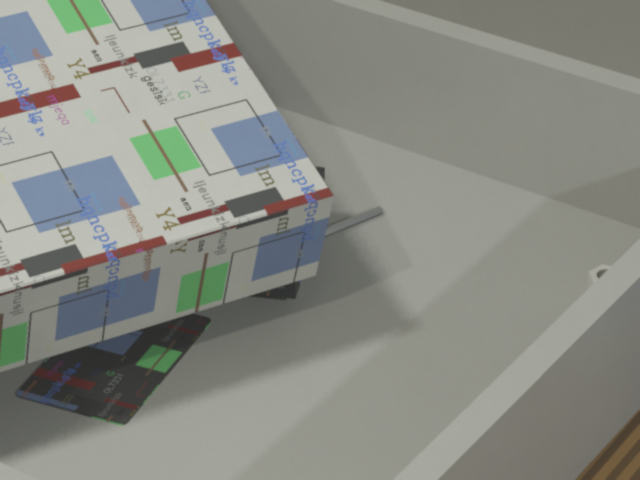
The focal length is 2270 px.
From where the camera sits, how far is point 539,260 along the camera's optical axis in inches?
42.06

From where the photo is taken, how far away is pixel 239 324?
102.5cm

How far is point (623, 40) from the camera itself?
8.628ft

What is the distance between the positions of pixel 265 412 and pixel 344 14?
25.2 cm

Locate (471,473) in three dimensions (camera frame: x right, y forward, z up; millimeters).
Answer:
(56, 843, -87)

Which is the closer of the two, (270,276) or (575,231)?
(270,276)

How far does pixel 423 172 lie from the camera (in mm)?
1135

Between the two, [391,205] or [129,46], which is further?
[391,205]

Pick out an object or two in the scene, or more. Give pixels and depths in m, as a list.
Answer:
- card (114, 370): 0.995 m

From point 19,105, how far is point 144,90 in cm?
5.6

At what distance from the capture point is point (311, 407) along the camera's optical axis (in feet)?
3.19

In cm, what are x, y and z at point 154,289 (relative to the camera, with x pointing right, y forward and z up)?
(-7.0, 95.9, -2.1)

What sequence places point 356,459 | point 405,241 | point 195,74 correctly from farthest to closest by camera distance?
point 405,241
point 195,74
point 356,459

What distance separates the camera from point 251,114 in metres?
0.99

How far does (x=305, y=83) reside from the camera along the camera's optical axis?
1.17m

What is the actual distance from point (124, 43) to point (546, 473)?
0.27 m

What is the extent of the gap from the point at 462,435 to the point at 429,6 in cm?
189.7

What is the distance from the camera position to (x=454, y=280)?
1054 millimetres
